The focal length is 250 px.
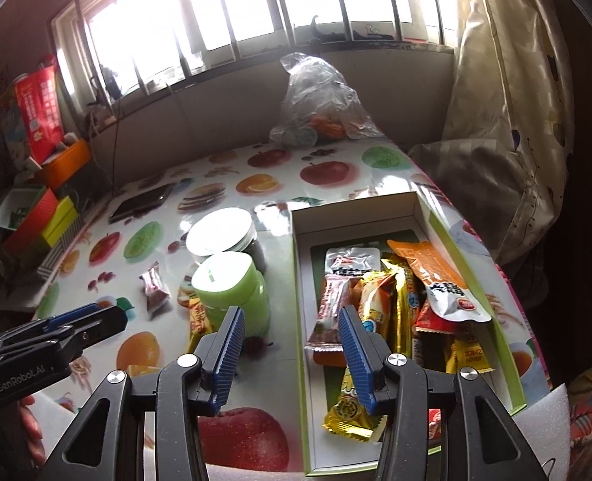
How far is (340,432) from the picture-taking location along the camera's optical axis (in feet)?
0.413

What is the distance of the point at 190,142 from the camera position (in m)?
0.599

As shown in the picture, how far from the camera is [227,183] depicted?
0.443 metres

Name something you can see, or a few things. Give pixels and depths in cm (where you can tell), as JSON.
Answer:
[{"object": "orange pouch", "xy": [433, 271], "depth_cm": 18.5}, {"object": "gold bar", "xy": [376, 296], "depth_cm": 17.7}, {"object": "box", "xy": [299, 279]}]

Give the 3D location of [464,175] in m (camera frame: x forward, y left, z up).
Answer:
(0.467, -0.387, 0.150)

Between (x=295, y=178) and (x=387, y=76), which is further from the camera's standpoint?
(x=387, y=76)

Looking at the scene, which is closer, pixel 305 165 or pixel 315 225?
pixel 315 225

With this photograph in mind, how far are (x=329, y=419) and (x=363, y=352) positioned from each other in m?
0.098

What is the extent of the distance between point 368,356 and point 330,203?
0.203m

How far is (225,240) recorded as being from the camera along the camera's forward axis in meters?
0.218

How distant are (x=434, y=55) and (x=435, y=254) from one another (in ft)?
1.983

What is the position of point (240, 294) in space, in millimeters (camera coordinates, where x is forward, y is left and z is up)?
(174, 39, -39)

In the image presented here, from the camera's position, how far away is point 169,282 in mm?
278

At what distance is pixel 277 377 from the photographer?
0.176m

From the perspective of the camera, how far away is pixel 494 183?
420mm

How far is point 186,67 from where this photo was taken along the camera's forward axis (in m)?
0.487

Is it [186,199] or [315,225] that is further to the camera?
[186,199]

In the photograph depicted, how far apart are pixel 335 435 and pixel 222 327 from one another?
0.117 meters
